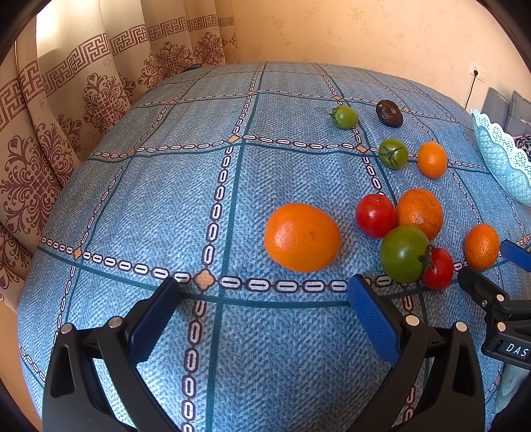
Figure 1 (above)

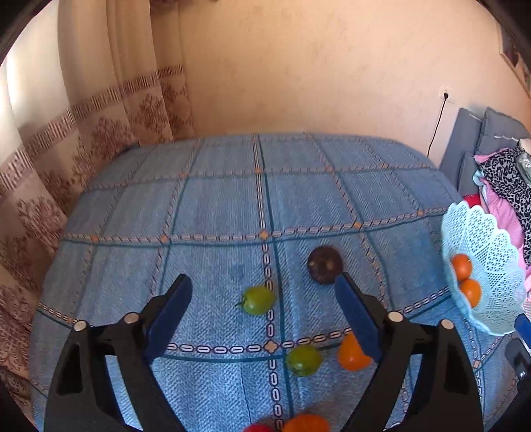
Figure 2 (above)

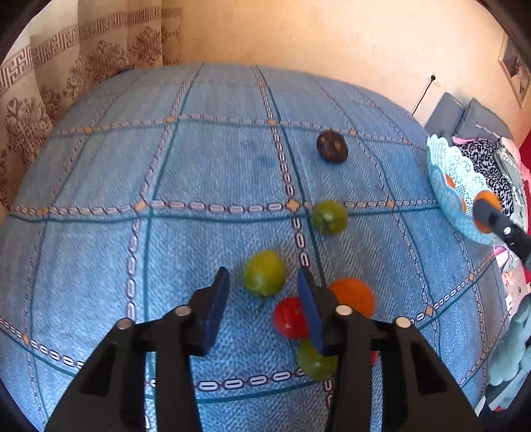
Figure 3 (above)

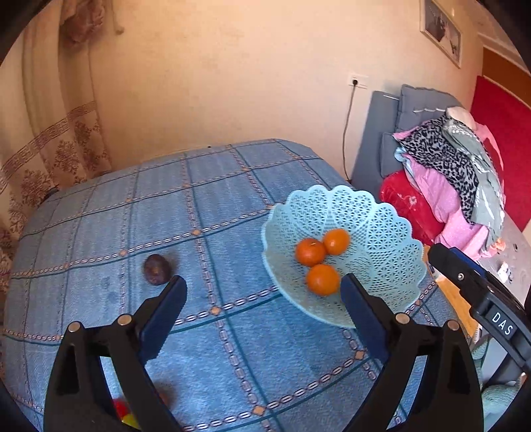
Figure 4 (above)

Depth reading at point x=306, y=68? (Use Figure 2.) 76.4 cm
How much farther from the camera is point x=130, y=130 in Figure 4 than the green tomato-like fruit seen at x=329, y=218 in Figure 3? 67.9 cm
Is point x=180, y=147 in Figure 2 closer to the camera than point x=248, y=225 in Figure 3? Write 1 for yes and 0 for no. 0
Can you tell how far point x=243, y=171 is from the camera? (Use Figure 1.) 15.9 cm
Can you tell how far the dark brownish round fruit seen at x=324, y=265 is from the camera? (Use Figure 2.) 19.6 cm
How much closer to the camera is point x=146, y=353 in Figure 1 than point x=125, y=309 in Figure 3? 4.4 cm
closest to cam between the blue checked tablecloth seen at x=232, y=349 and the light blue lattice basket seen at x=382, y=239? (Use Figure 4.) The blue checked tablecloth
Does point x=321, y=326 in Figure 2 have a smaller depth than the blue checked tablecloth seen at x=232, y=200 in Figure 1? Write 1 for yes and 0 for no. 0
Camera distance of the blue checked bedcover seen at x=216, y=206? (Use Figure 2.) 27.8 cm
